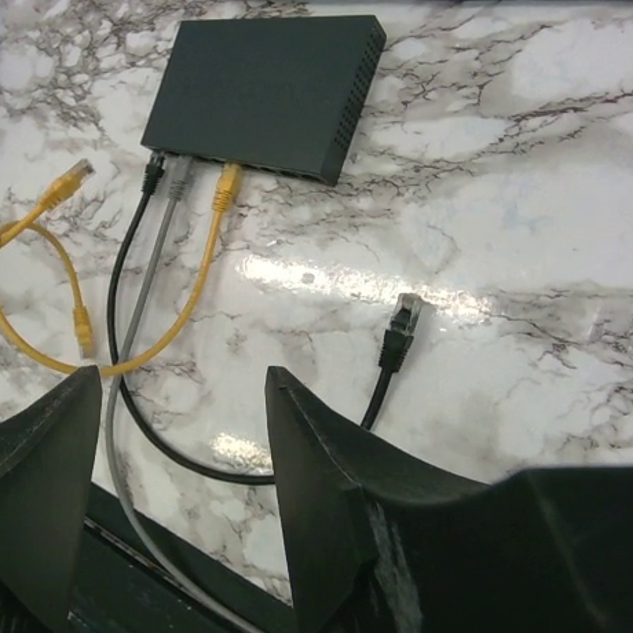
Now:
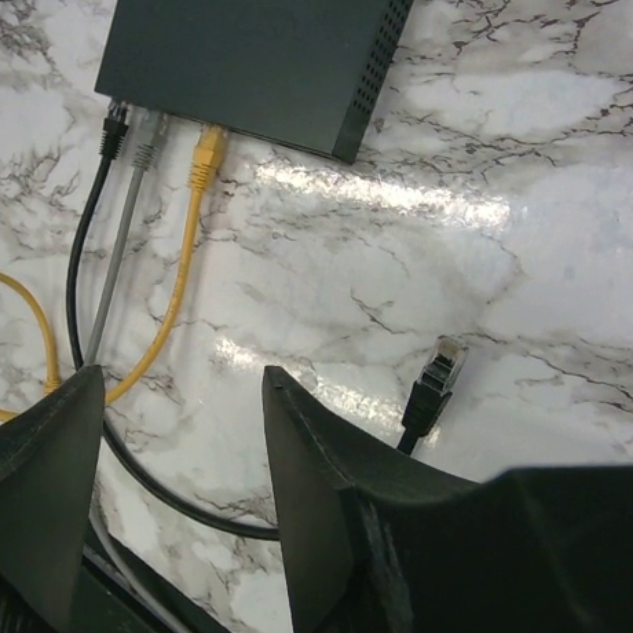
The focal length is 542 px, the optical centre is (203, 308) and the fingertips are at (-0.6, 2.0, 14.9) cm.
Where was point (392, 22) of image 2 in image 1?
[359, 88]
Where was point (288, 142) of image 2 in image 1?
[287, 168]
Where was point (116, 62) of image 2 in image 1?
[158, 123]
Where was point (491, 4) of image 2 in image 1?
[424, 77]
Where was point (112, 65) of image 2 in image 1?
[155, 125]
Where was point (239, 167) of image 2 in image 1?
[251, 195]
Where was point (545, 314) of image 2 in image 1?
[475, 276]
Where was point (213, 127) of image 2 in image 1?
[232, 164]
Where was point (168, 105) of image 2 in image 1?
[199, 150]
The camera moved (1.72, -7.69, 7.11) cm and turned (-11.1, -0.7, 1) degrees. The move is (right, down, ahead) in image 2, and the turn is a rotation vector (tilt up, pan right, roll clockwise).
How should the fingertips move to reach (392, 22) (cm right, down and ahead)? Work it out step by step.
In image 1: (359, 88)
Lens distortion: small
With the camera's turn undone = (359, 88) rotated by (11.1, 0.7, -1) degrees = (378, -51)
Parallax in y = -51 - 22 = -73 px
Pixels from centre = -51 - 308 = -359 px
Depth = (focal length * move down - pixels from centre * move ahead) / parallax = (542 * (-7.69) - (-359) * 7.11) / (-73) = (-4167.98 - (-2552.49)) / (-73) = -1615.49 / (-73) = 22.1 cm
Right of the camera ≈ 7.9 cm
Down from the camera ≈ -11.8 cm
From the fingertips = (right, down, depth) - fingertips = (7.9, -11.8, 22.1) - (-0.6, 2.0, 14.9) = (8.5, -13.8, 7.2) cm
Between the fingers? no
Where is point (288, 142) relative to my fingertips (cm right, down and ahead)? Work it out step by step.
In image 1: (287, 168)
Lens distortion: small
With the camera's turn undone = (287, 168) rotated by (11.1, 0.7, -1) degrees = (297, 46)
Parallax in y = 46 - 142 = -96 px
Pixels from centre = 46 - 308 = -262 px
Depth = (focal length * move down - pixels from centre * move ahead) / parallax = (542 * (-7.69) - (-262) * 7.11) / (-96) = (-4167.98 - (-1862.82)) / (-96) = -2305.16 / (-96) = 24.0 cm
Right of the camera = (x - centre x) * depth / focal length = (288 - 203) * 24.0 / 542 = 3.8 cm
Down from the camera = (y - centre y) * depth / focal length = (142 - 308) * 24.0 / 542 = -7.4 cm
From the fingertips = (right, down, depth) - fingertips = (3.8, -7.4, 24.0) - (-0.6, 2.0, 14.9) = (4.4, -9.4, 9.1) cm
Between the fingers? no
